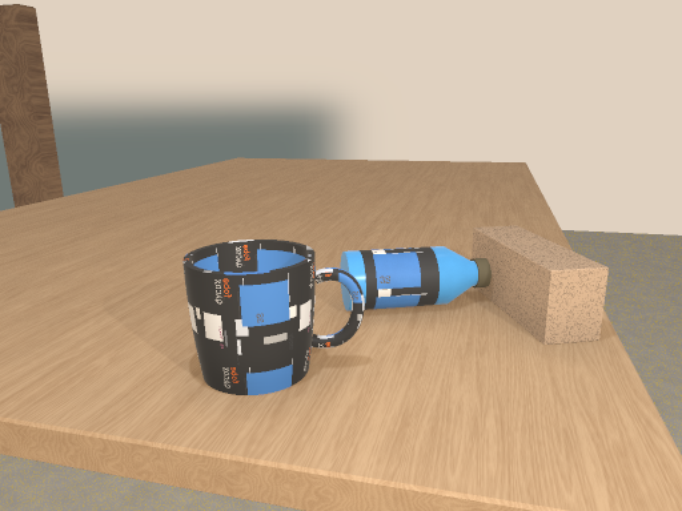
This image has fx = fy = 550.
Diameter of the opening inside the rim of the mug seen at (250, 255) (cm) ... 8.6 cm
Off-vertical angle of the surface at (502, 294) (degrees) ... 0°
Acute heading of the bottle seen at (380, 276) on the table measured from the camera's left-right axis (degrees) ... 9°
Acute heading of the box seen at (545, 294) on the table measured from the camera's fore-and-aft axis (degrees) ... 9°
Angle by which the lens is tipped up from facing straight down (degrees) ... 74°
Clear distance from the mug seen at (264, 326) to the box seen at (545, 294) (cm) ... 15.7 cm
